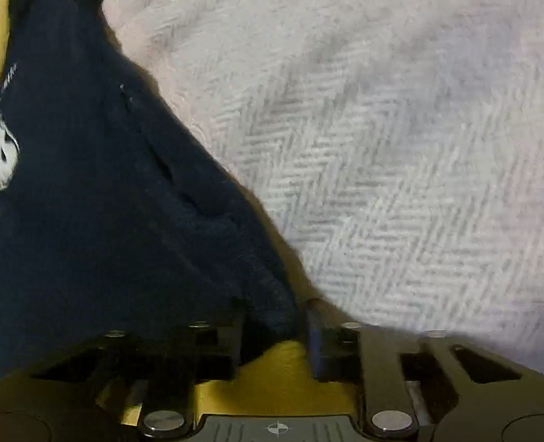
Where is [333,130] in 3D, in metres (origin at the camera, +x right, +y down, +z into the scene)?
(0.027, -0.039, 0.162)

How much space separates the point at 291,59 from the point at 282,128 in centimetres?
3.5

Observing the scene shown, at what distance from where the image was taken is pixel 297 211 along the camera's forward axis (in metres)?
0.168

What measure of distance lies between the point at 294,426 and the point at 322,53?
15.6 cm

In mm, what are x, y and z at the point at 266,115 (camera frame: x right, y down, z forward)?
(-3, -50, 180)

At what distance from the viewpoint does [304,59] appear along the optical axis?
171mm

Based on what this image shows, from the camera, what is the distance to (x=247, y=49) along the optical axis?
7.39 inches

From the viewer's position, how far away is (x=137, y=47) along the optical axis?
23.0 cm

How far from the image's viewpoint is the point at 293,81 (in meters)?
0.174

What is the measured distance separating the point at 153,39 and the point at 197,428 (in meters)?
0.235

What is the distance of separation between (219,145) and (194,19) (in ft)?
0.295

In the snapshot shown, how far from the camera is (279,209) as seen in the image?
0.171 metres

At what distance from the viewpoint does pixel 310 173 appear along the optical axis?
166 mm

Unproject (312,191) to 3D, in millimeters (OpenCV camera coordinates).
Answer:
(17, -13, 166)

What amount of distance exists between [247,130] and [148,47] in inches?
4.15

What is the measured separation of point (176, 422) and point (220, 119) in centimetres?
15.9

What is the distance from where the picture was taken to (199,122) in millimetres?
196

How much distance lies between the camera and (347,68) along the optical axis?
0.523 feet
